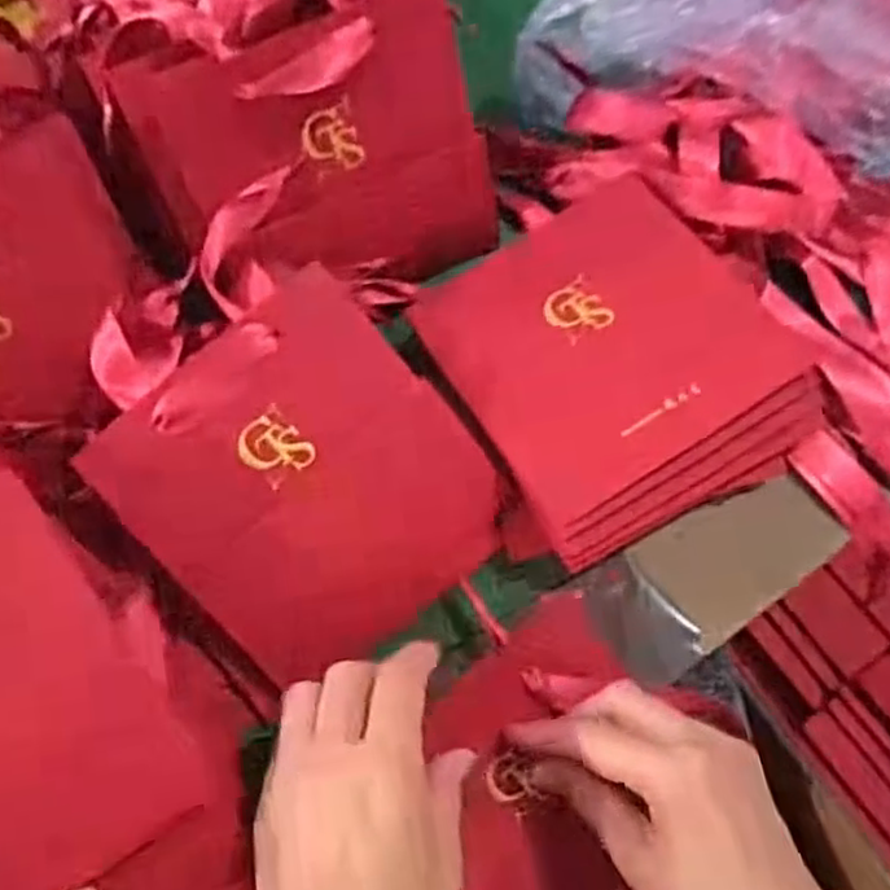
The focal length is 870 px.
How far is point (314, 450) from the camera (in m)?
0.381
